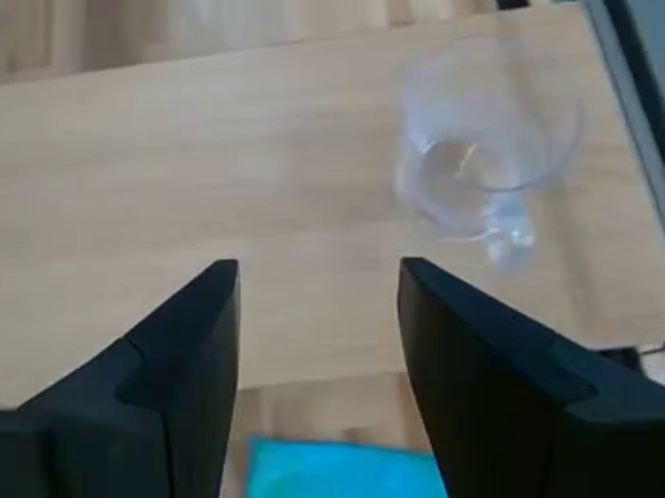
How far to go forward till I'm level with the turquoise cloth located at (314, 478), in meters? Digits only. 0.214
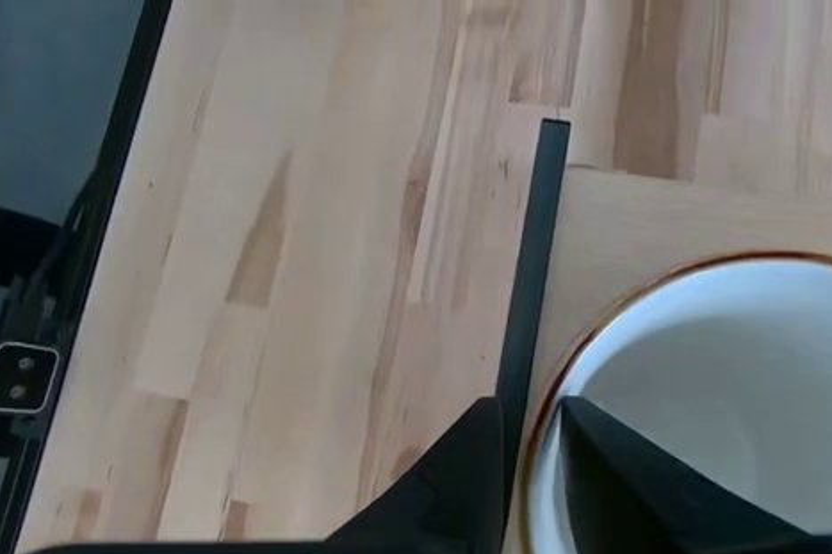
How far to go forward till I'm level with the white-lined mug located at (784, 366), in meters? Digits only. 0.026
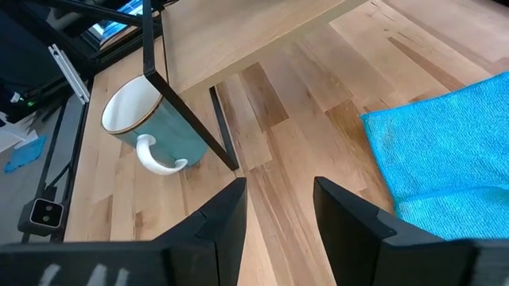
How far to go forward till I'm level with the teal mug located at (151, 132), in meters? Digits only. 0.195
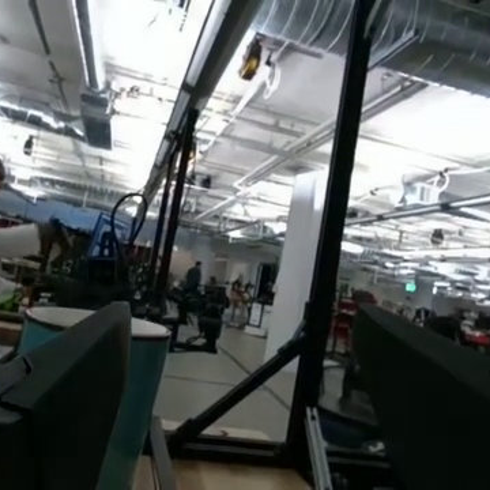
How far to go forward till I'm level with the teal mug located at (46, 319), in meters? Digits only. 0.139
